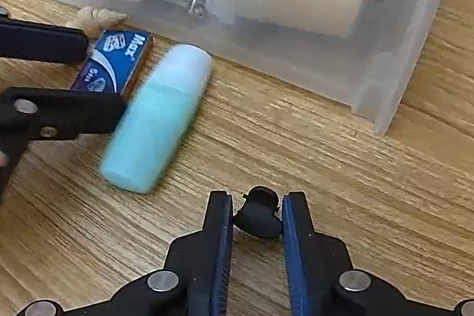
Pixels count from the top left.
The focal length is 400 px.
Suppose two copies of the blue Max blade box located at x=112, y=59 slid sideways at the same speed in opposite directions. Which way, left or right, is the one that exits the photo first going?
Answer: Left.
Bucketing x into two bins where bin 0 is the left half, which does the teal tube fall in, column 1 or column 0?
Answer: Column 0.
Compared with panning right, does panning the camera left carry less or more chance of the teal tube blocking the middle of the view?
Answer: More.
